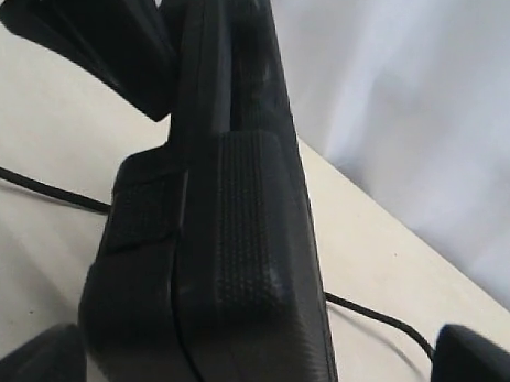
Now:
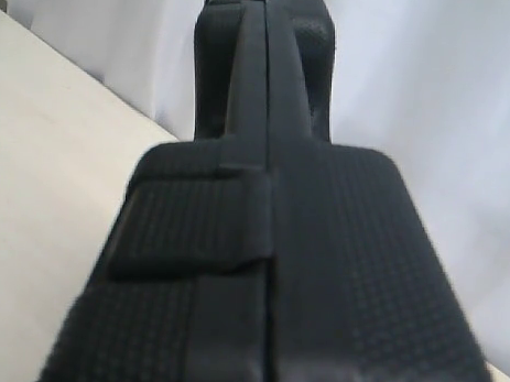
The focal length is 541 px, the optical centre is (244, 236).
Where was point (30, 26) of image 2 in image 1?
out of view
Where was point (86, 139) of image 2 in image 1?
hidden
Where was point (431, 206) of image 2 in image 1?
[453, 157]
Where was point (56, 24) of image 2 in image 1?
out of view
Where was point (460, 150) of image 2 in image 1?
[485, 107]
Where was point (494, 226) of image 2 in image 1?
[508, 178]
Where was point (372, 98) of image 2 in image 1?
[410, 55]
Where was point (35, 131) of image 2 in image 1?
hidden
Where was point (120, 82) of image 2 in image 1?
hidden
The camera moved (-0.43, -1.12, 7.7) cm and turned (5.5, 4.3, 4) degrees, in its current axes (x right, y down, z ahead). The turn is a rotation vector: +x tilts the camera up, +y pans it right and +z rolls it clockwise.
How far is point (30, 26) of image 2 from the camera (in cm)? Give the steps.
Same point in image 1: out of view, so can't triangulate
Estimated depth ≈ 69.0 cm
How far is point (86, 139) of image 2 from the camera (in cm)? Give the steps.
Same point in image 1: hidden, so can't triangulate
Estimated depth ≈ 52.5 cm
